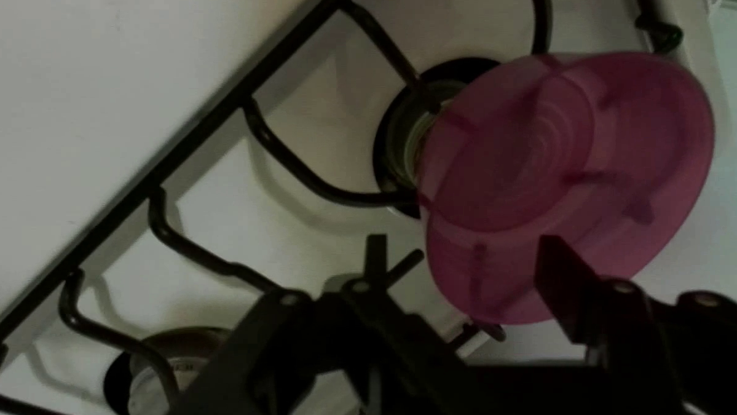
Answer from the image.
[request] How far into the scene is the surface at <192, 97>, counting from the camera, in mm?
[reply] approx. 187 mm
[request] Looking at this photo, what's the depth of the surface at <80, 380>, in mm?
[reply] approx. 274 mm
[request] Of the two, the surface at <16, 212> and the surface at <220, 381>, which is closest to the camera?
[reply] the surface at <220, 381>
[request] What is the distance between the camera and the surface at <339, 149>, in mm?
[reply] approx. 243 mm
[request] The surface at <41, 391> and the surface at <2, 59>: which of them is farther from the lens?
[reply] the surface at <41, 391>
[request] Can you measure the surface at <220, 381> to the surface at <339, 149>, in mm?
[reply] approx. 169 mm
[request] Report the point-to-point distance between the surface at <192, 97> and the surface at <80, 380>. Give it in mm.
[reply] approx. 200 mm
